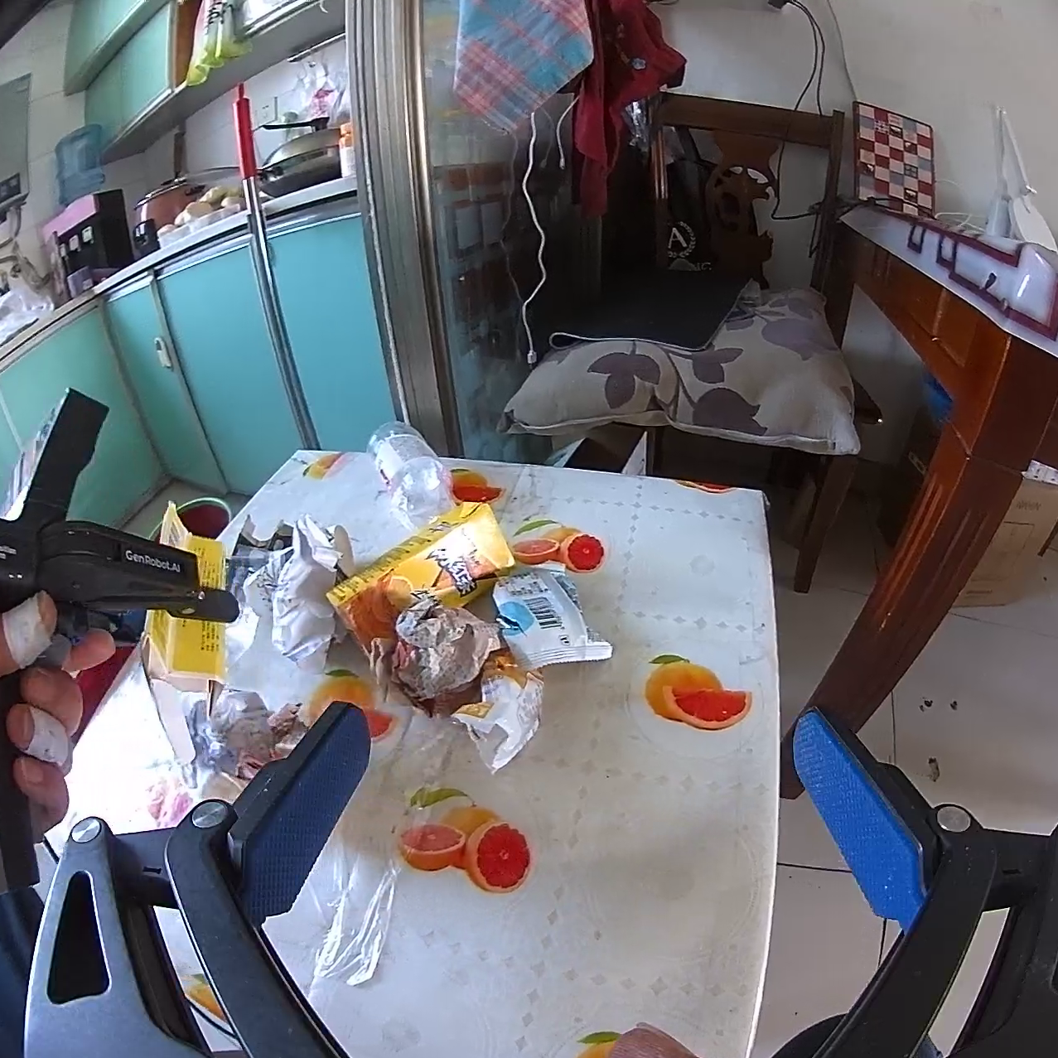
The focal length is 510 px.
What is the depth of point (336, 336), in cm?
78.9
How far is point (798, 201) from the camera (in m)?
0.802
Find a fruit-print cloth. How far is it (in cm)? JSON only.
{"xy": [640, 914], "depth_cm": 22.4}
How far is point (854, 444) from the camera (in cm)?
59.3
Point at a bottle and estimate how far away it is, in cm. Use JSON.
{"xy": [418, 484], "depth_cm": 42.6}
